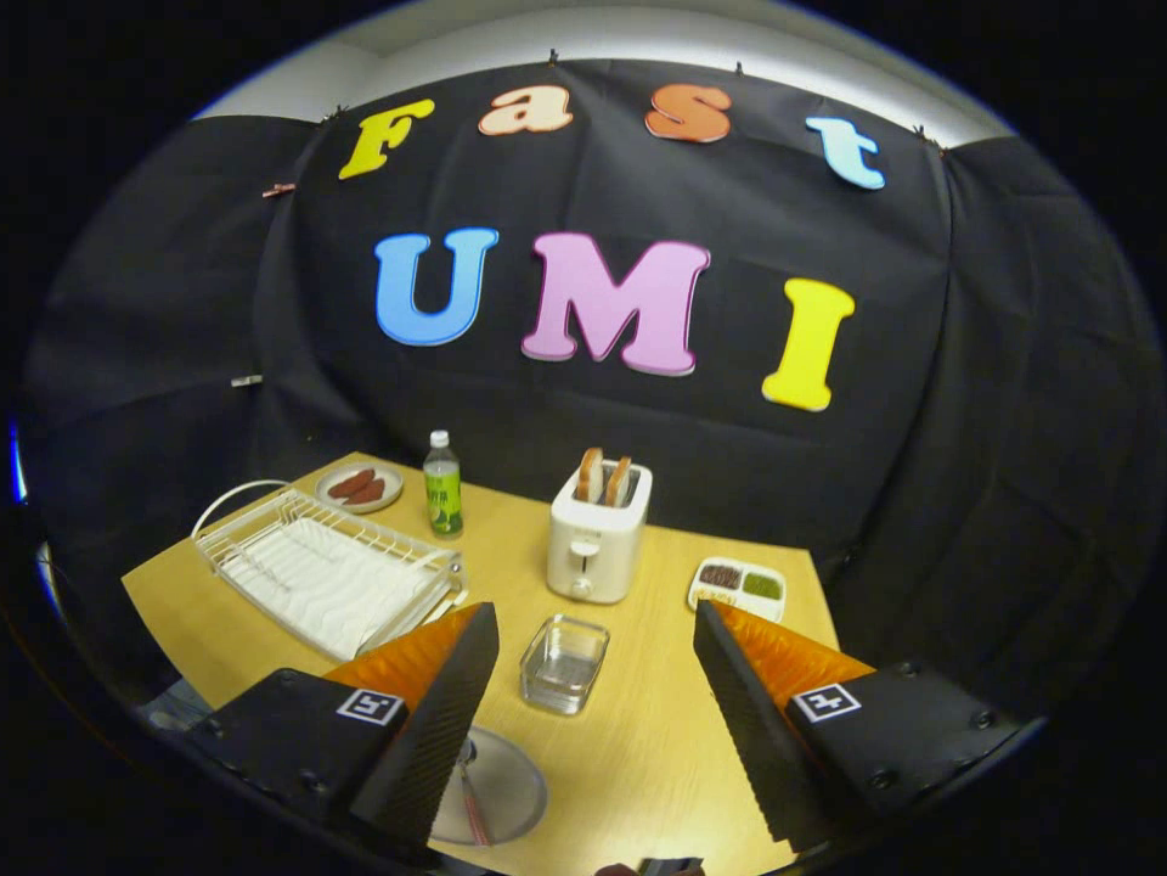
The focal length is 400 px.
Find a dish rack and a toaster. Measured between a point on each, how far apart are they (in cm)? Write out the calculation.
Dish rack: pixel (351, 582), depth ≈ 46.6 cm
Toaster: pixel (595, 531), depth ≈ 48.6 cm
Gap across the image ≈ 36.8 cm
Depth gap = 48.6 − 46.6 = 2.0 cm
Distance = √(gap across the image² + depth gap²) = √(36.8² + 2.0²) = 36.9 cm
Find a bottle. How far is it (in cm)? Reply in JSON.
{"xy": [443, 470], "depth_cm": 60.2}
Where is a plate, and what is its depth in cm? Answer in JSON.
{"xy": [351, 470], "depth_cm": 79.9}
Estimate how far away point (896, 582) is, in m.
0.718
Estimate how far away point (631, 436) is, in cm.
84.3
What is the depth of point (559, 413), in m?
0.847
